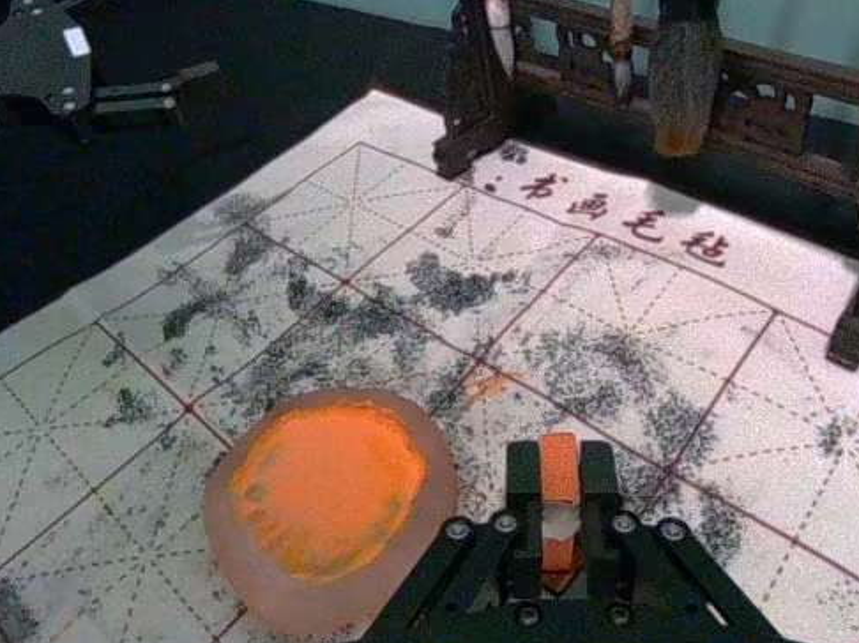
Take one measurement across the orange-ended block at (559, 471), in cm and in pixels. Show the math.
Actual size: about 1.5 cm
Endpoints: (557, 433), (561, 504)
Size in the image = sqrt((561 - 557)^2 + (504 - 433)^2) = 71 px
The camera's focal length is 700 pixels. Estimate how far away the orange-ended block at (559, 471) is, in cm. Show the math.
Depth = focal length * actual size / size in the image = 700 * 1.5 / 71 = 14.8 cm
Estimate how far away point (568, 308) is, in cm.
34.0
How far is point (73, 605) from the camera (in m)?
0.264
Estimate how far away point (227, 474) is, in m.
0.283
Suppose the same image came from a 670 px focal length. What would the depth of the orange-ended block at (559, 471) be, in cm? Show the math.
Depth = focal length * actual size / size in the image = 670 * 1.5 / 71 = 14.2 cm
